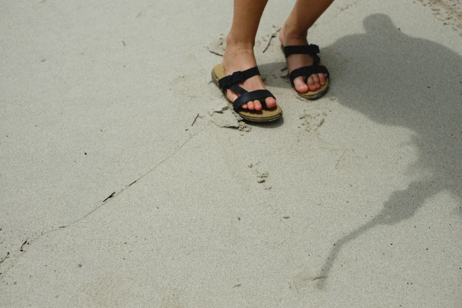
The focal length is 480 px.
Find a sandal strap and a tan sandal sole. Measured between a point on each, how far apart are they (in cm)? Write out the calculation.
Sandal strap: pixel (237, 77), depth ≈ 120.6 cm
Tan sandal sole: pixel (244, 112), depth ≈ 118.2 cm
Offset across the image ≈ 9.2 cm
Depth offset = 120.6 − 118.2 = 2.4 cm
Straight-line distance = √(offset across the image² + depth offset²) = √(9.2² + 2.4²) = 9.5 cm
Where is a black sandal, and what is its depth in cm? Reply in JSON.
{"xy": [245, 94], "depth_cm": 118.0}
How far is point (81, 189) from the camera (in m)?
1.07
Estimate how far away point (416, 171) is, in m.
1.11
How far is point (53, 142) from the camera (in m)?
1.14
